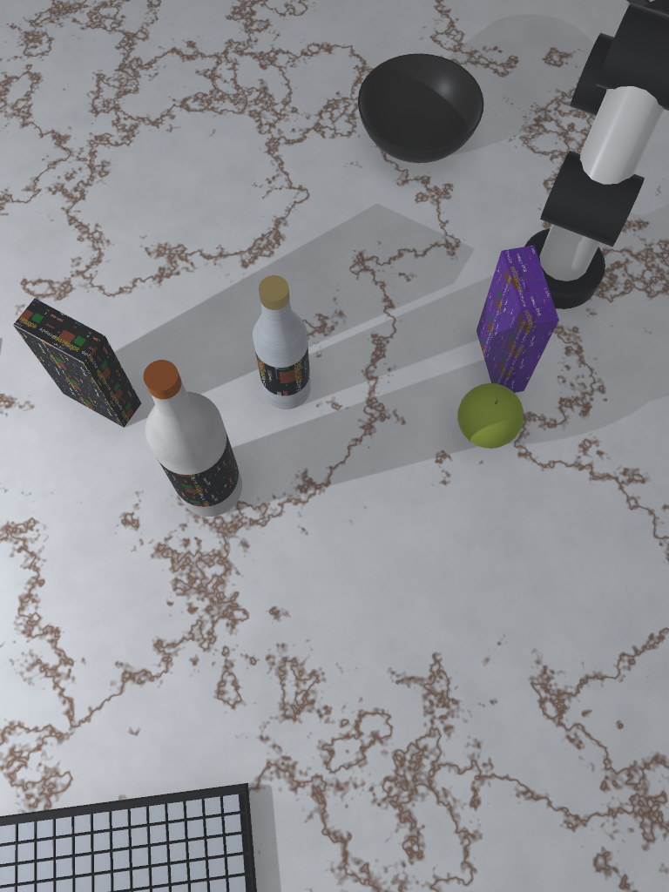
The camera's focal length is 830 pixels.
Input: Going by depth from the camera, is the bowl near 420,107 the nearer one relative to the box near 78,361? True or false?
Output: False
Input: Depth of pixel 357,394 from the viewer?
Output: Around 1040 millimeters
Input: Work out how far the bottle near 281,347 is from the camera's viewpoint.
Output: Around 892 millimeters
